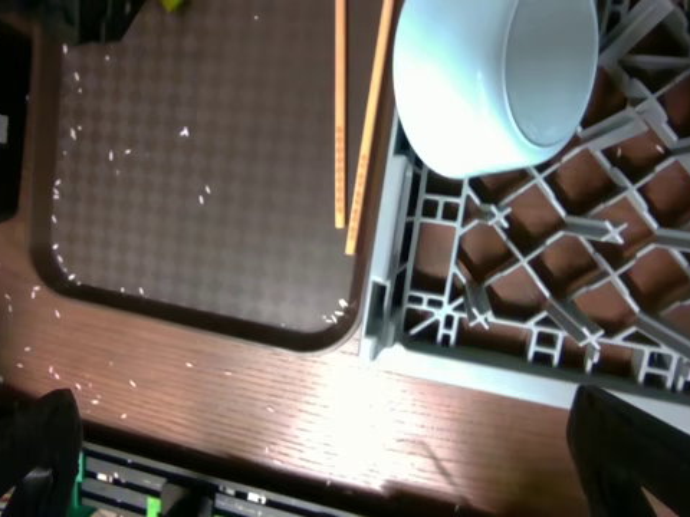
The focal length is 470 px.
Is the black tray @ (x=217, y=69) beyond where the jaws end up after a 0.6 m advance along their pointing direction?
Nope

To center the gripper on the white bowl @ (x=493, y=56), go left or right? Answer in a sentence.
Relative to my fingers, the white bowl @ (x=493, y=56) is on my right.

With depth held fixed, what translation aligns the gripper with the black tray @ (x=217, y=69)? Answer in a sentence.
In the wrist camera view, aligning the jaws with the black tray @ (x=217, y=69) takes a move of 0.09 m to the left and 0.05 m up.

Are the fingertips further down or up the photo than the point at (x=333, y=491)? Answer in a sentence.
In the photo, the fingertips appear further up.

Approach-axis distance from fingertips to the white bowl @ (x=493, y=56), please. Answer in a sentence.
The gripper's remaining advance to be level with the white bowl @ (x=493, y=56) is 0.14 m.

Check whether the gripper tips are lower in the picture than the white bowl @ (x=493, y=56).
Yep.

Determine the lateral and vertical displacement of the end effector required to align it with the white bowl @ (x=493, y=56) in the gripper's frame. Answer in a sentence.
The gripper should go 0.07 m to the right and 0.07 m up.

